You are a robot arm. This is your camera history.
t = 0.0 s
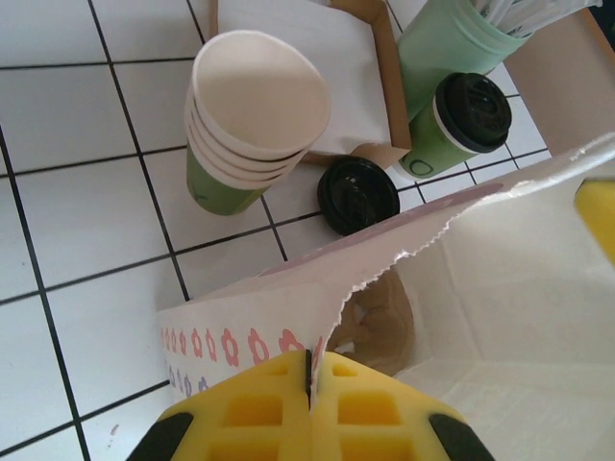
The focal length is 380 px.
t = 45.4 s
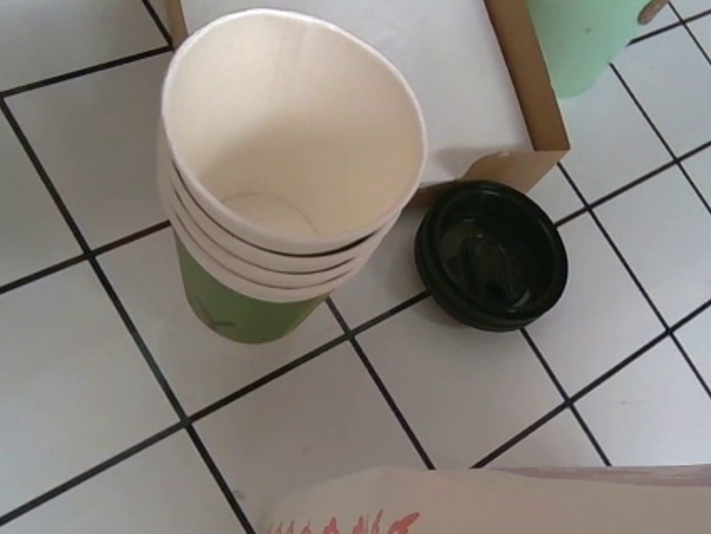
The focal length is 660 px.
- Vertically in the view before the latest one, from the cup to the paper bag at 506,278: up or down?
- down
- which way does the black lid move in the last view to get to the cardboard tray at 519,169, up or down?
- up
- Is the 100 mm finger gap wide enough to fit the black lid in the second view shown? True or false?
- true
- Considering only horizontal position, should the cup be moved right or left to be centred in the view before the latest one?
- left
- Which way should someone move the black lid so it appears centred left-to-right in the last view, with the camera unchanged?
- left
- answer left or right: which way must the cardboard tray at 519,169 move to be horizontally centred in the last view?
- left
